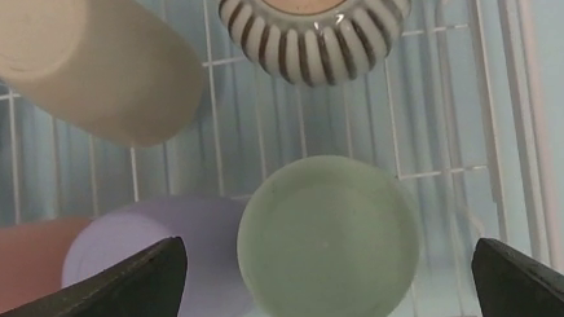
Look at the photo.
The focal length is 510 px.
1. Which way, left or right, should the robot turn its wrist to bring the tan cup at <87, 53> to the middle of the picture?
left
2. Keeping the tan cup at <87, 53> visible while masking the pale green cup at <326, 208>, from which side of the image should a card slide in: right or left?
right
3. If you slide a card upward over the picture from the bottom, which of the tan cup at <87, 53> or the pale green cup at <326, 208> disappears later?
the tan cup
